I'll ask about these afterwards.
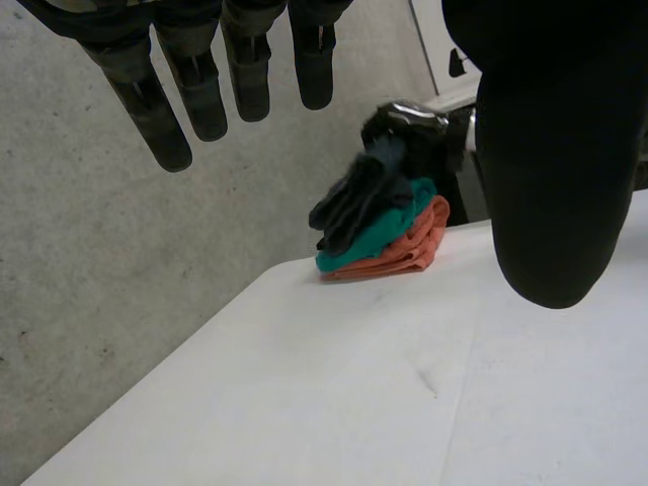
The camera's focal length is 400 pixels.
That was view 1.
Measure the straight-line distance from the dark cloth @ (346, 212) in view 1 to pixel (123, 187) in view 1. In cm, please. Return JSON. {"answer_cm": 40.7}
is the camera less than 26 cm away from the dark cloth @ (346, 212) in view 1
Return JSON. {"answer": false}
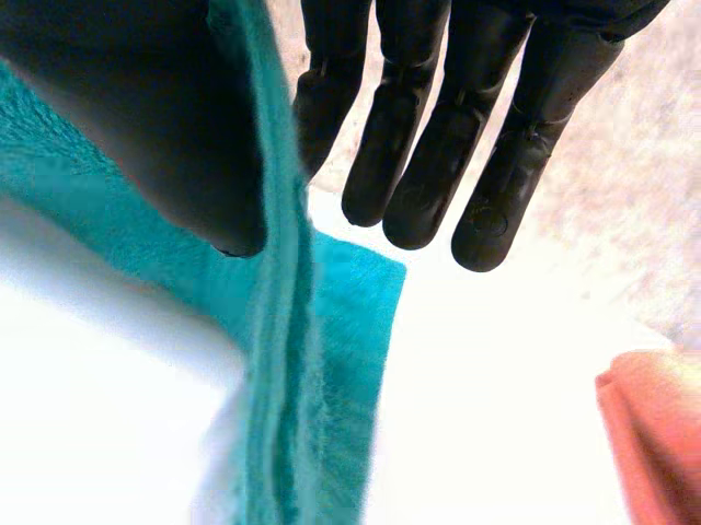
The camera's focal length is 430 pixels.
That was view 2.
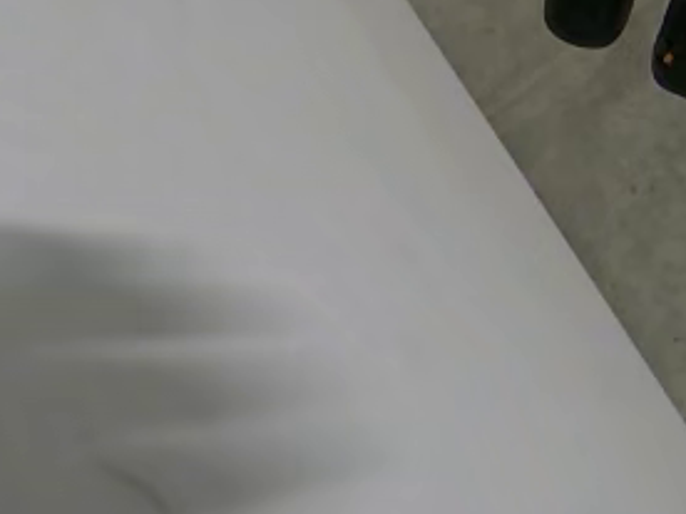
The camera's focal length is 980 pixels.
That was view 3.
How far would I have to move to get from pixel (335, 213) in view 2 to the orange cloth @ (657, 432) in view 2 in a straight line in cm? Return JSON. {"answer_cm": 38.3}
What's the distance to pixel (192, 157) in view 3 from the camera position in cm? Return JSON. {"answer_cm": 31.7}
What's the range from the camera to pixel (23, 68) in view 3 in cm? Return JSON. {"answer_cm": 27.1}
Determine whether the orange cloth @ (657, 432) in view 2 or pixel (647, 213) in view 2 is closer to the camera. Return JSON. {"answer": "orange cloth @ (657, 432) in view 2"}
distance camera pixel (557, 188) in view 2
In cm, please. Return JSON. {"answer_cm": 51.5}
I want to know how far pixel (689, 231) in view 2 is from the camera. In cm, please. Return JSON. {"answer_cm": 48.9}
